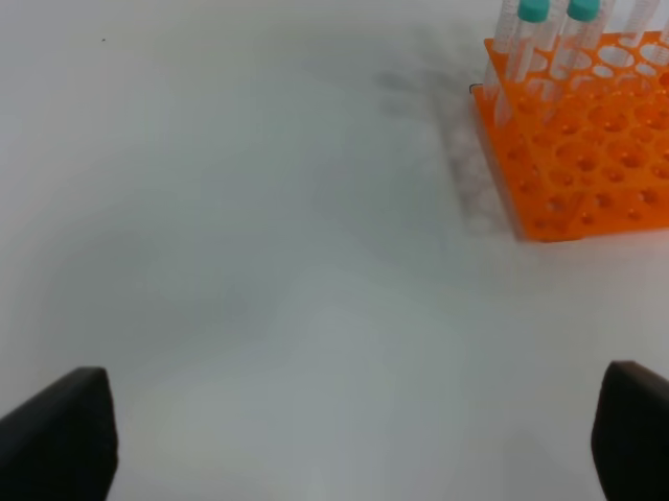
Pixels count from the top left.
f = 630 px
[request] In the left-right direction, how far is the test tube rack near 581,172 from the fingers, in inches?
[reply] right 5.8
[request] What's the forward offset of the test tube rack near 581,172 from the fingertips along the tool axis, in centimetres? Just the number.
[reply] 28.3
